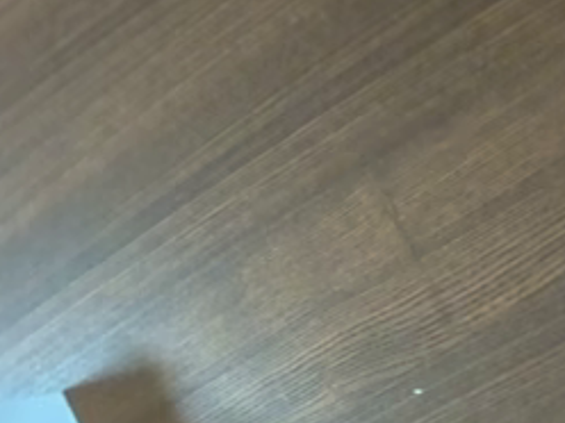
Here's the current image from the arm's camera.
viewer distance to the surface at (429, 114) (m): 0.401
estimated depth of the surface at (160, 321) (m): 0.443
lens-to-surface at (85, 30) distance (m): 0.497
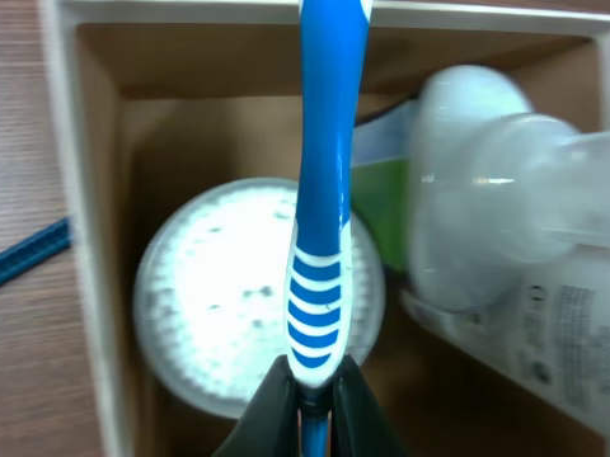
viewer distance to the surface at (440, 317) (m): 0.180
estimated depth of the surface at (272, 191) (m): 0.140
lens-to-surface at (323, 370) distance (m): 0.080
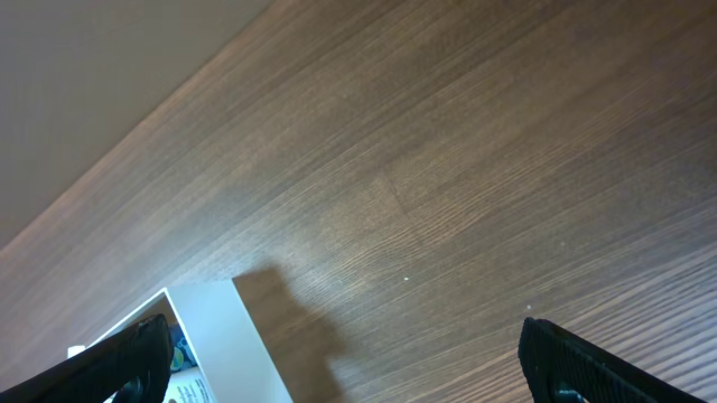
viewer distance to the surface at (43, 281) (m): 0.575
estimated depth of the surface at (354, 291) (m): 0.403
lens-to-surface at (658, 113) distance (m): 0.328
